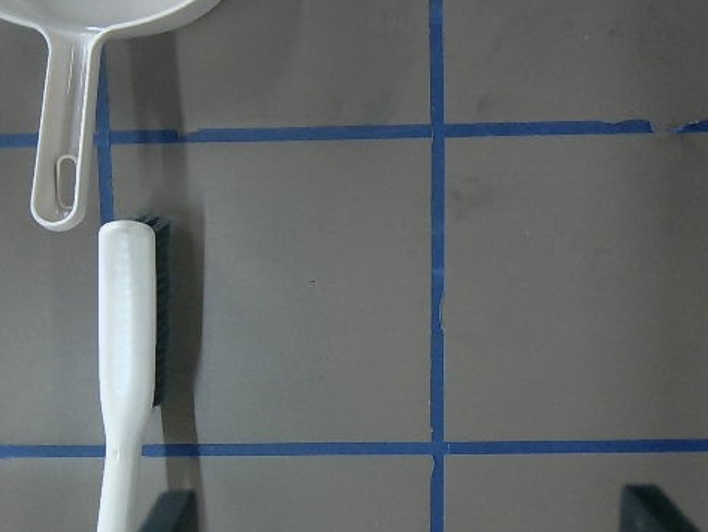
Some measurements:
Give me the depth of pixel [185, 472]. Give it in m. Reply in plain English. Looks like 0.535 m.
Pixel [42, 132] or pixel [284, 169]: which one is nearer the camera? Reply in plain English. Pixel [42, 132] sits closer.
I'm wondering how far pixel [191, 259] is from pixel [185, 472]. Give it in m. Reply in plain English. ~0.166 m
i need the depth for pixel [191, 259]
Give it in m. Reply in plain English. Around 0.514 m.
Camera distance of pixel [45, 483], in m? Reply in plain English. Depth: 0.541 m.
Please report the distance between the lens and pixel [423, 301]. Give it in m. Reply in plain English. Its depth is about 0.512 m.
